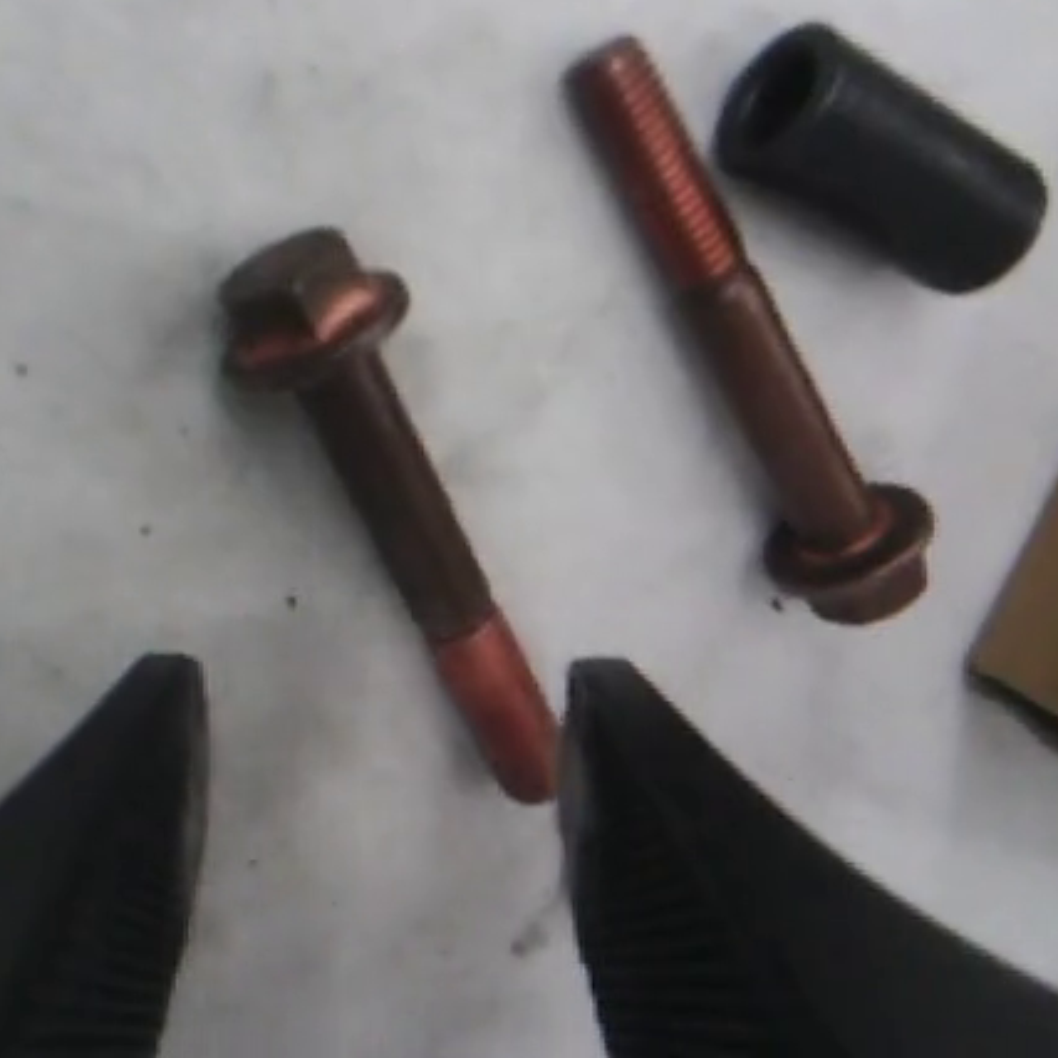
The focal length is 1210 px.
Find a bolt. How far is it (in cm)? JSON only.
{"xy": [846, 548], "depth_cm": 14.8}
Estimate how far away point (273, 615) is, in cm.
13.9
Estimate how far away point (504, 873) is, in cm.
15.9
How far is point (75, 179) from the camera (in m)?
0.120
